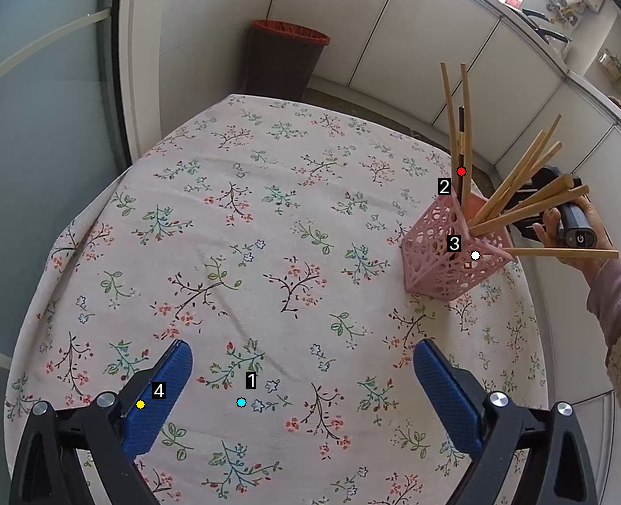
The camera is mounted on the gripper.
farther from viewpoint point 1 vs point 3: Point 3
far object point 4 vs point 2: Point 2
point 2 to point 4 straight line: 263 mm
